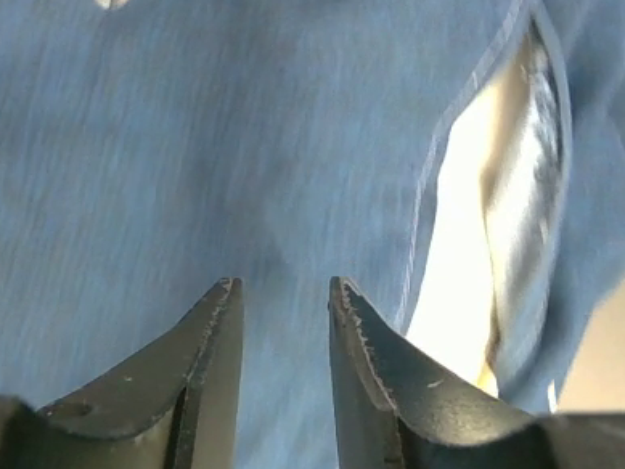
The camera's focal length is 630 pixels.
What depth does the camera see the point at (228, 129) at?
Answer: about 0.178 m
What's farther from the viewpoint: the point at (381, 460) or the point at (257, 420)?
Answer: the point at (257, 420)
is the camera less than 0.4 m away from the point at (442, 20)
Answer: yes
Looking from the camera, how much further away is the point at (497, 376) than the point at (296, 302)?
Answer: about 0.040 m
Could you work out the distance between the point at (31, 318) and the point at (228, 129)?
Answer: about 0.078 m
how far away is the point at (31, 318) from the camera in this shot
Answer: about 0.176 m
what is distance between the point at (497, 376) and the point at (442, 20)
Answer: about 0.121 m
